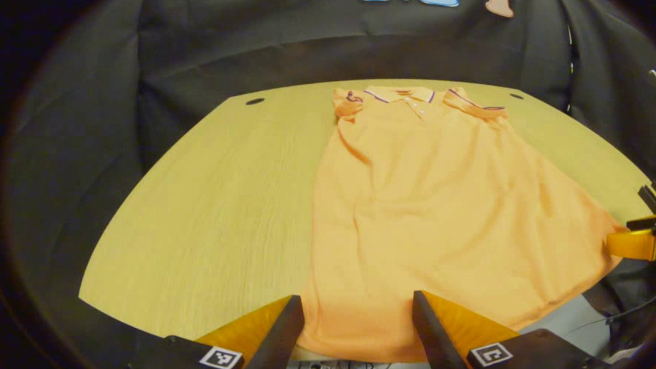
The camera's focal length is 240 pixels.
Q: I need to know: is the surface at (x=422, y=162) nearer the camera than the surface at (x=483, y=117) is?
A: Yes.
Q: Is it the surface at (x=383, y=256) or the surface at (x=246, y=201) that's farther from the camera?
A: The surface at (x=246, y=201), it's more distant.
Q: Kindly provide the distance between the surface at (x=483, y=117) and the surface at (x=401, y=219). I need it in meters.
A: Best guess: 0.363 metres.
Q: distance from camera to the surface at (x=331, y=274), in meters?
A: Approximately 0.182 metres.
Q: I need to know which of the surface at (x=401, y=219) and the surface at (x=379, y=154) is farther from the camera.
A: The surface at (x=379, y=154) sits farther back.
